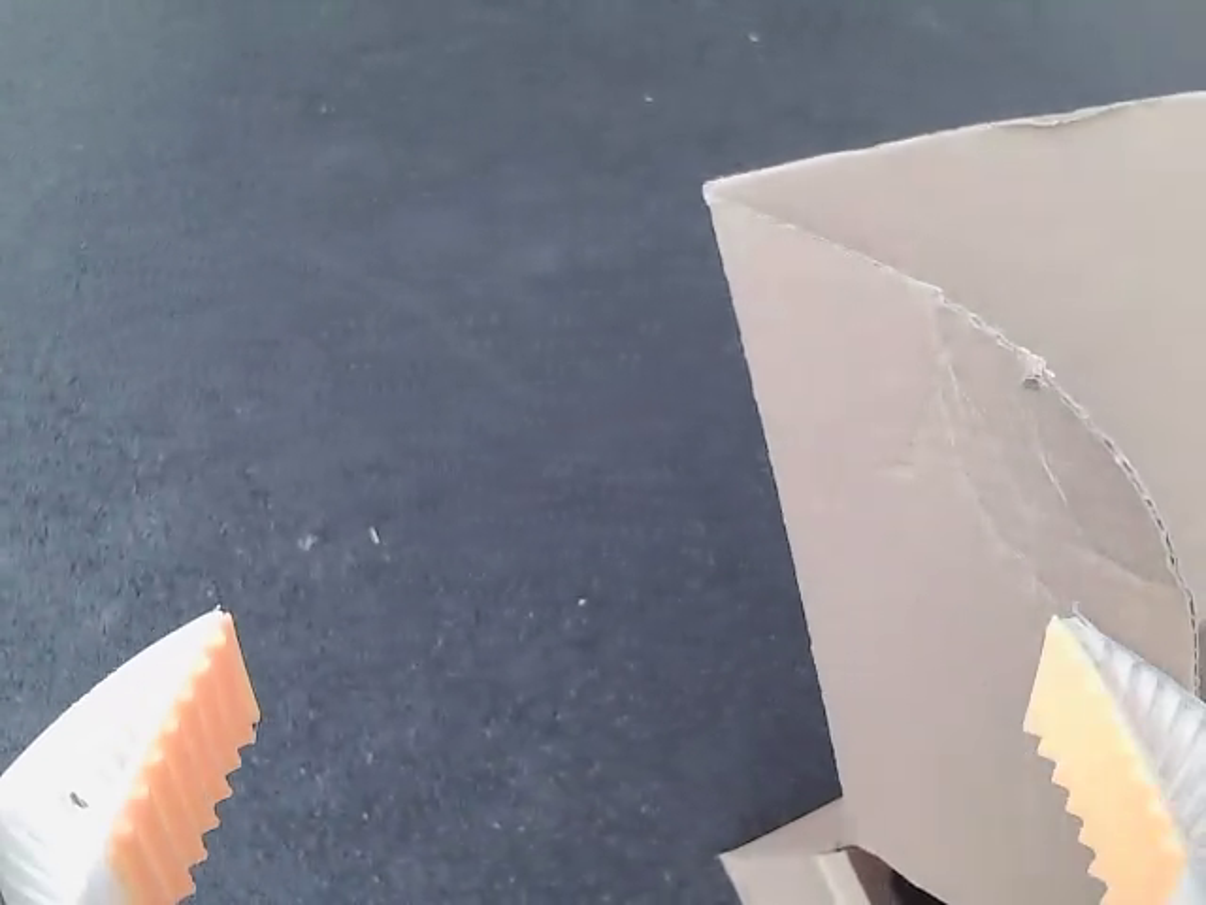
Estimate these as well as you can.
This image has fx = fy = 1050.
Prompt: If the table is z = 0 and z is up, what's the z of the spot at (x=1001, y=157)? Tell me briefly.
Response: It's 14.5 centimetres up.

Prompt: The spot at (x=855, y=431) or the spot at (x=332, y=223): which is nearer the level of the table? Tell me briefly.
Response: The spot at (x=332, y=223) is lower.

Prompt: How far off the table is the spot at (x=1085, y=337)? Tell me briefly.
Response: It's 14.3 centimetres up.

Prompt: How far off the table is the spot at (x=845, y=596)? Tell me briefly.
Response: It's 11.4 centimetres up.

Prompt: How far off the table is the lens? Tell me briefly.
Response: It's 28.1 centimetres up.

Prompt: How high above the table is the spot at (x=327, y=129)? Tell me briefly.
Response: It's 0.0 centimetres up.

